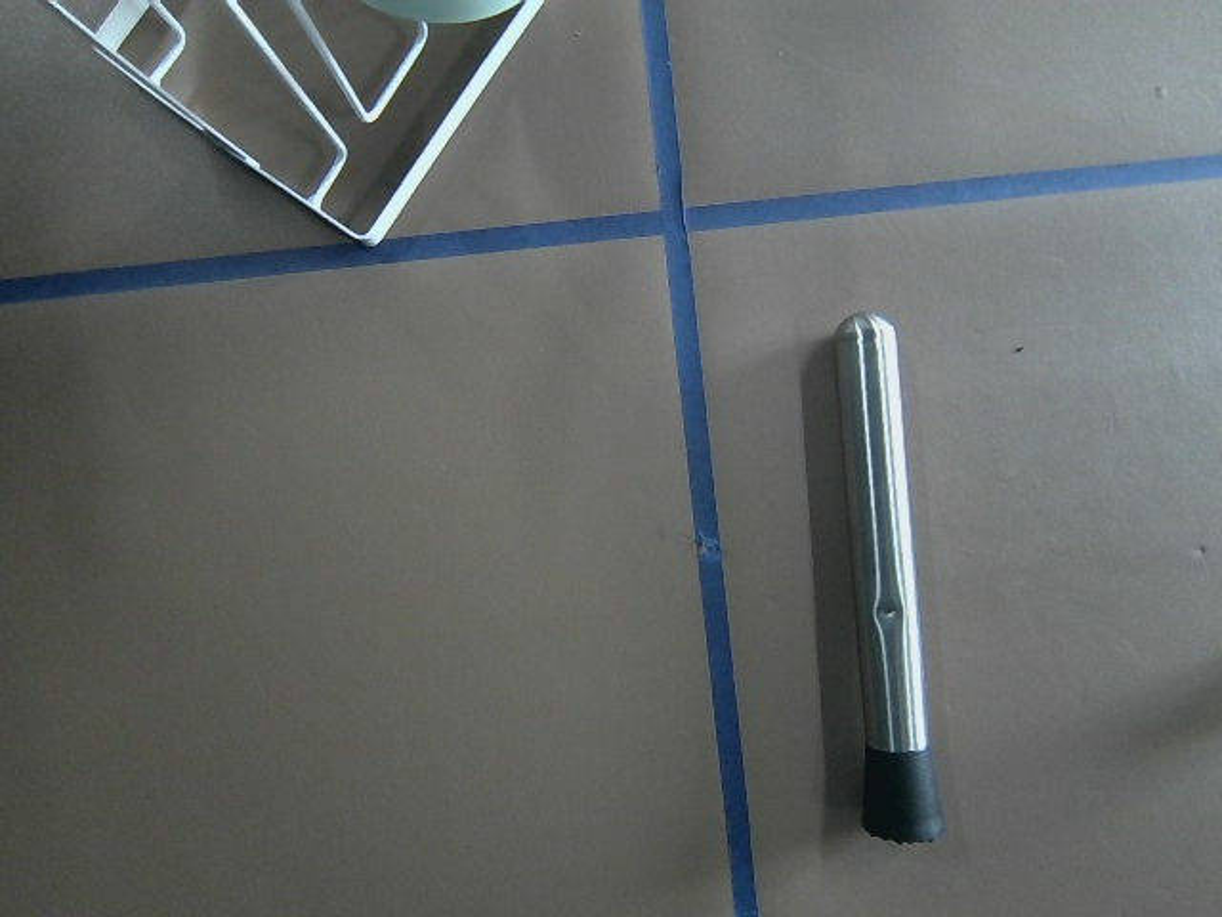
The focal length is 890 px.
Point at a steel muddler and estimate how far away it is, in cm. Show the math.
Position in the image: (883, 600)
Edge pixels: (854, 316), (905, 843)
Apparent size = √((905 - 854)² + (843 - 316)²) = 529 px
True size ≈ 20.9 cm
Depth = focal length · true size / apparent size = 890 · 20.9 / 529 = 35.2 cm
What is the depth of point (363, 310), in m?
0.358
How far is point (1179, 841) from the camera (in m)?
0.374
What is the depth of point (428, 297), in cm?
35.9
